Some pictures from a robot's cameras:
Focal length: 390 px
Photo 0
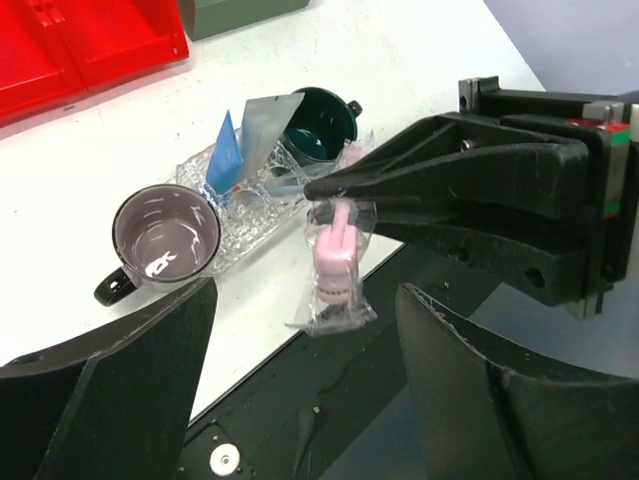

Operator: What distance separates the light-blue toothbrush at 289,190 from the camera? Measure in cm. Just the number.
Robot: 39.1
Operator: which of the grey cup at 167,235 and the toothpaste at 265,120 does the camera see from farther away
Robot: grey cup
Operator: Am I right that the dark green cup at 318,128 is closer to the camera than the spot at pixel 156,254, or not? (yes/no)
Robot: no
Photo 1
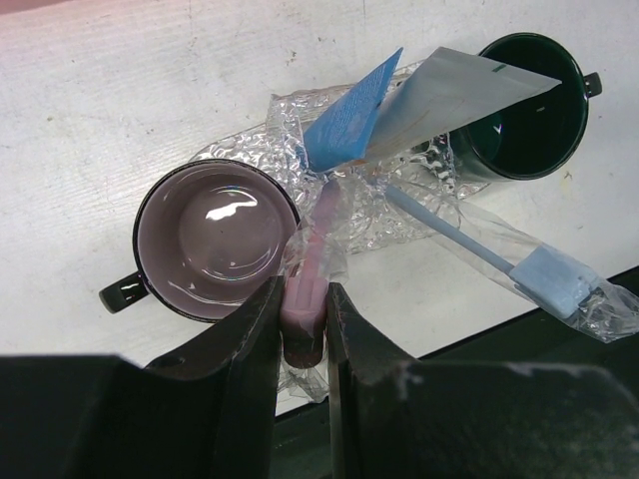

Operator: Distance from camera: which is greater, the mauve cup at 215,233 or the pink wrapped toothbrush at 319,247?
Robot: mauve cup
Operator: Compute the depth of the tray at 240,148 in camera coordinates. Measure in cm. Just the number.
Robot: 29.4
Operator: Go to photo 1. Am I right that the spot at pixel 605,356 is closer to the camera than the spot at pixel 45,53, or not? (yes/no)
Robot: no
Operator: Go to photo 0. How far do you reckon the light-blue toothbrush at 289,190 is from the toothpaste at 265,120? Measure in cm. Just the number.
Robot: 8.3
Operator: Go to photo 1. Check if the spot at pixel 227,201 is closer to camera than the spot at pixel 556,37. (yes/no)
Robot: yes
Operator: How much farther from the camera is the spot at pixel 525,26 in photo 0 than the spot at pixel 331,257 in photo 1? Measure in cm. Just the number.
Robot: 56.2
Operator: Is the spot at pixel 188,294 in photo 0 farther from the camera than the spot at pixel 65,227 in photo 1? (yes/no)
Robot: no
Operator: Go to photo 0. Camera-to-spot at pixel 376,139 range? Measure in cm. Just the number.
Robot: 55.4
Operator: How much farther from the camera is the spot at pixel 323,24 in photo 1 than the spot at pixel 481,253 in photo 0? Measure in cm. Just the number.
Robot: 14.4
